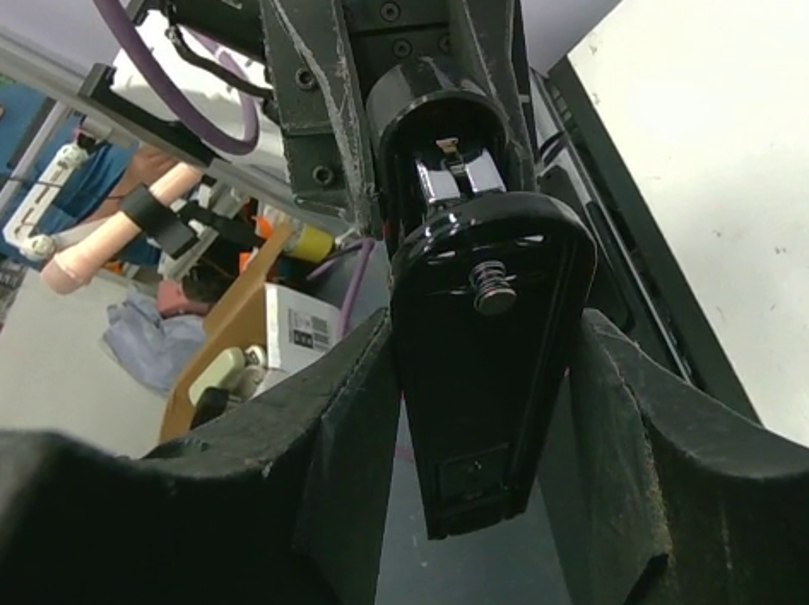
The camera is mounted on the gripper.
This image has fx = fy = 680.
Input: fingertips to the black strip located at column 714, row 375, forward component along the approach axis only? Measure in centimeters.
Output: Looks like 13.3 centimeters.
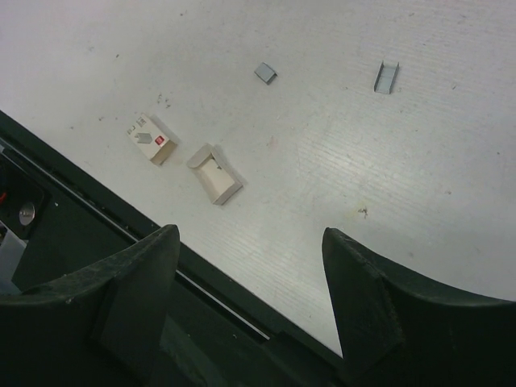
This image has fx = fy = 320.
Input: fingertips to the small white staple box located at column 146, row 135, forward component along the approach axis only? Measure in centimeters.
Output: Looks like 17.2 centimeters.
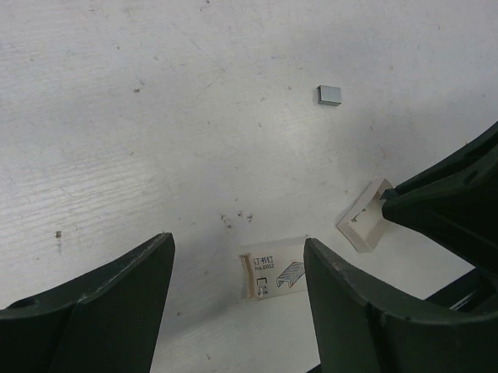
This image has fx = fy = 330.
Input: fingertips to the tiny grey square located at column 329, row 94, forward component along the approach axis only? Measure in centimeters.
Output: Looks like 14.4 centimeters.
